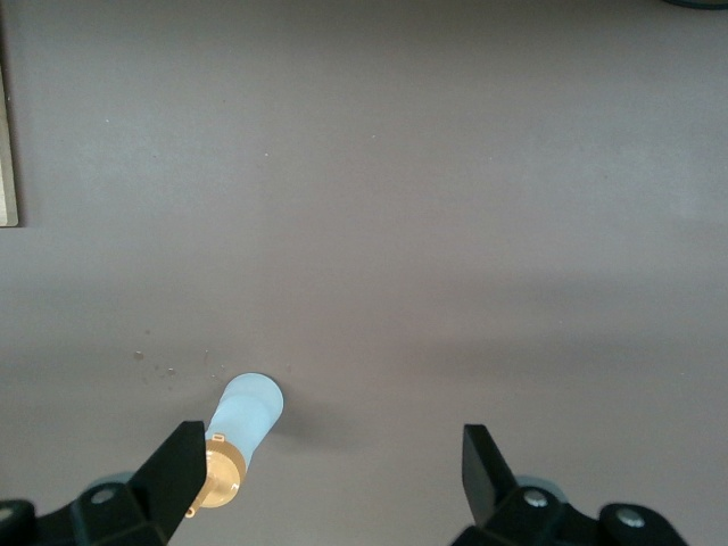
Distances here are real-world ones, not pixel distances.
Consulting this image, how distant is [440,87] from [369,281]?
226 millimetres

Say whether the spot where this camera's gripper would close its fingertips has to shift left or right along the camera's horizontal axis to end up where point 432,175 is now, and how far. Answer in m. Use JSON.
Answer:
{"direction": "right", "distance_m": 0.083}

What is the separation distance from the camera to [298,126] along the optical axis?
1.564 feet

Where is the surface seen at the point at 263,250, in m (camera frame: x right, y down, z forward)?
(-0.117, -0.027, 0.496)

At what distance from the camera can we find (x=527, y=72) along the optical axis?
47.1cm

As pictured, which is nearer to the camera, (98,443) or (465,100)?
(465,100)

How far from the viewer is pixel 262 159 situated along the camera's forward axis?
18.95 inches

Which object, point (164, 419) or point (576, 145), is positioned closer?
point (576, 145)

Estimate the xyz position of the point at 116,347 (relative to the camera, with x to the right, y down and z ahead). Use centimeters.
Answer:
(-29.3, 8.5, 51.1)

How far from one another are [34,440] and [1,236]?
24.7 cm

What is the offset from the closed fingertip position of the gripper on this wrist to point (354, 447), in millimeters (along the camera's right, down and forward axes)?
(-4, 150, 369)

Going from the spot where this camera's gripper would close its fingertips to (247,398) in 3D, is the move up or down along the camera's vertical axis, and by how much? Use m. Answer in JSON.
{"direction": "down", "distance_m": 0.071}

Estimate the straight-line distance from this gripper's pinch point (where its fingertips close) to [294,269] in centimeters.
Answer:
34.9

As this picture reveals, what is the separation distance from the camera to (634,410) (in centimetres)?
52.9

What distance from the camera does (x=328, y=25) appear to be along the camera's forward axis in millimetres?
462

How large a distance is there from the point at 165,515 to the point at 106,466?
1.698ft

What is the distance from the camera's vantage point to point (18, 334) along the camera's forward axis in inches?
19.99

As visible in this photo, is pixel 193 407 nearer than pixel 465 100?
No

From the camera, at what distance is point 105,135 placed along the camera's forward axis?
0.48m

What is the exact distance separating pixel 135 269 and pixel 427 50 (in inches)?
15.84

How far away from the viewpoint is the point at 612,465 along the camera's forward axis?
539 mm

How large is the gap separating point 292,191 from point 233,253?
96 mm

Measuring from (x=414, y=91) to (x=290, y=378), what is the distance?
13.87 inches

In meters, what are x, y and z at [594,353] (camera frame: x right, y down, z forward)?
(0.269, 0.093, 0.518)

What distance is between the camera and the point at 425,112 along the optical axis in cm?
47.6
